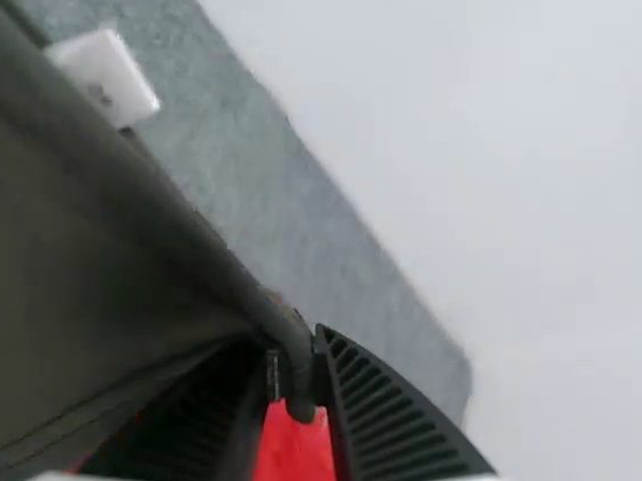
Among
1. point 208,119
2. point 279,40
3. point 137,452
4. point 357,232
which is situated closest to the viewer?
point 137,452

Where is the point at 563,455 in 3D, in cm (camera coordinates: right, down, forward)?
(26.7, 23.7, 57.2)

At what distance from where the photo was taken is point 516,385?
24.88 inches

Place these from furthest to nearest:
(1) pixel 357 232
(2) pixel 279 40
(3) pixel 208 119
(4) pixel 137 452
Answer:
(1) pixel 357 232
(2) pixel 279 40
(3) pixel 208 119
(4) pixel 137 452

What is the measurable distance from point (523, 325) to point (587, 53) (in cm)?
32.8

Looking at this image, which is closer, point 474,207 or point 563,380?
point 474,207

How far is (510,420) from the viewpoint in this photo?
2.045 ft

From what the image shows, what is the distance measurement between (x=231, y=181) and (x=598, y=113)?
0.304 m

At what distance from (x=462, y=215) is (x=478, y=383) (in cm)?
25.2

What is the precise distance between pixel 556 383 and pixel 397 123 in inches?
14.12

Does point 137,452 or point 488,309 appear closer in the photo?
point 137,452

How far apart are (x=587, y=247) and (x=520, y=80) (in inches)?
7.33

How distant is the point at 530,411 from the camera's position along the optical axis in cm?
61.2

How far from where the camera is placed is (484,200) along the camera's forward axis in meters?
0.513

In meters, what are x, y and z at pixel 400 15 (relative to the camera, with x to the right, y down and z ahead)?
(0.066, -0.187, 0.426)

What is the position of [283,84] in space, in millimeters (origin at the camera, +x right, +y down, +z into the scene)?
(-37, -151, 499)

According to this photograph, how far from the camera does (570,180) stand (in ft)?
1.519

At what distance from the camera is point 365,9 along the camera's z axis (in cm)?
43.4

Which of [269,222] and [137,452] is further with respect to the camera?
[269,222]

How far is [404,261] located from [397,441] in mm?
520

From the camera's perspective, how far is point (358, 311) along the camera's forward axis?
1.726ft

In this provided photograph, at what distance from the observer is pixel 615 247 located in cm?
49.0

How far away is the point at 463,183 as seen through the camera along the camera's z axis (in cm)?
50.9
